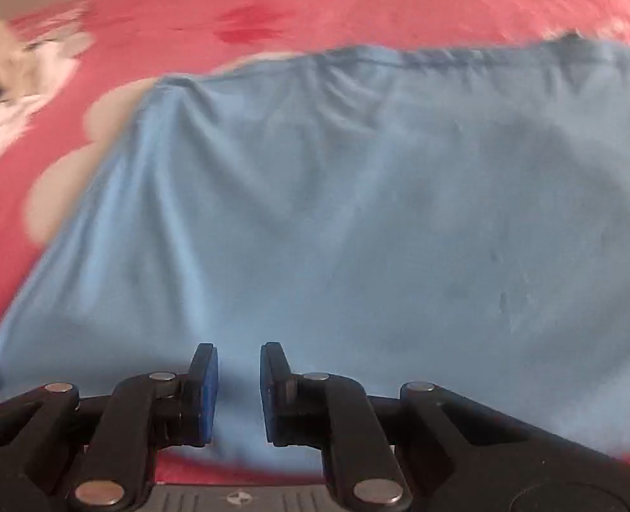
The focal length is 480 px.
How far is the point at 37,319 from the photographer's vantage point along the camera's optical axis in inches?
7.38

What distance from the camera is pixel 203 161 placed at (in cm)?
24.4

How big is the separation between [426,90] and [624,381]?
183 mm

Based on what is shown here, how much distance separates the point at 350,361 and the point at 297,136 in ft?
0.430

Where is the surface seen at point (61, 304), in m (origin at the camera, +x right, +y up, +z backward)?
(-0.113, -0.023, -0.192)

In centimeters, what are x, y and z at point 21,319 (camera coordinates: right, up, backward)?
(-13.4, -3.1, -18.8)

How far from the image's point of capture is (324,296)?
0.179m

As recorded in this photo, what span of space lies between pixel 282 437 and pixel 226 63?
294 millimetres

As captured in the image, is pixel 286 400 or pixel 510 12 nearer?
pixel 286 400

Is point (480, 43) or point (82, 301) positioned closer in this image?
point (82, 301)

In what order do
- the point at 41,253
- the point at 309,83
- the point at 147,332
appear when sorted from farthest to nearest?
the point at 309,83
the point at 41,253
the point at 147,332

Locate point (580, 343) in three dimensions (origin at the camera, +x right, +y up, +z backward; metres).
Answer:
(0.092, -0.030, -0.144)

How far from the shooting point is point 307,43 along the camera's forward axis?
0.326 m

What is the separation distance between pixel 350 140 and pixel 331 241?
0.215 feet

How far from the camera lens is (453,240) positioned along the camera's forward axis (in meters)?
0.184

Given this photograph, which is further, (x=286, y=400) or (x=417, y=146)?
(x=417, y=146)

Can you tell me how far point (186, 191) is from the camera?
0.758 ft

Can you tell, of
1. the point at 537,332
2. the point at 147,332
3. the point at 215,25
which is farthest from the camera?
the point at 215,25

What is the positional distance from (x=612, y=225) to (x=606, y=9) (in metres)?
0.255

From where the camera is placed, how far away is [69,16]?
553mm

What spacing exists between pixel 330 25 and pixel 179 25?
0.165m

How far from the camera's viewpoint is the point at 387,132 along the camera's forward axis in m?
0.233

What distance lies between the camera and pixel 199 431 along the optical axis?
0.093m
